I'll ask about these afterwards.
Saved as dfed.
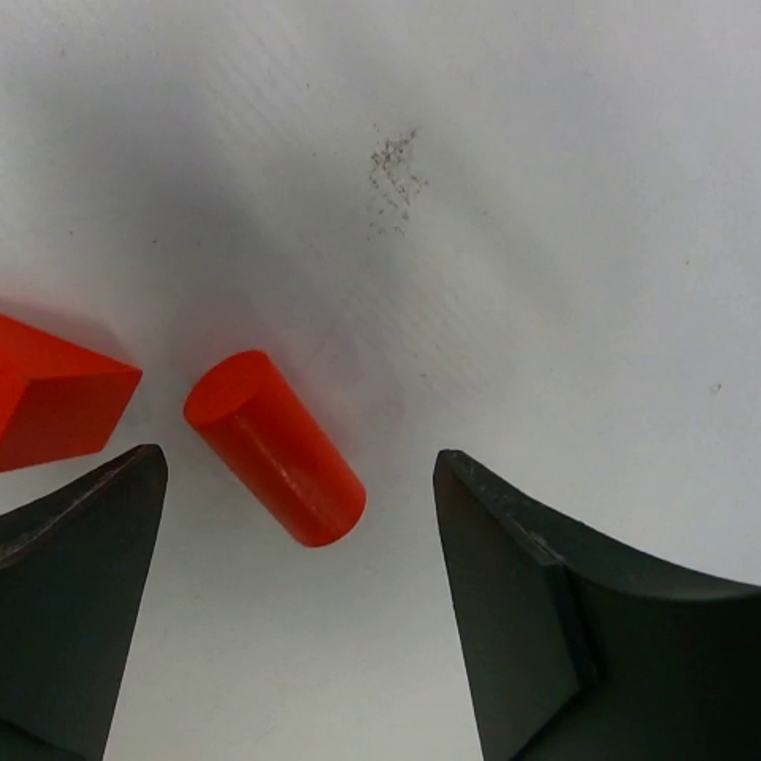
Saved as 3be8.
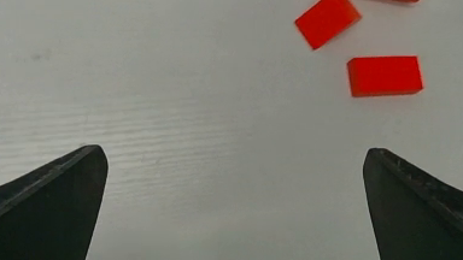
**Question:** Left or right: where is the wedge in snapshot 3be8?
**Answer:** right

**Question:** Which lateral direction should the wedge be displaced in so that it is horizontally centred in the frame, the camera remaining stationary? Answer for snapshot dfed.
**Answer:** right

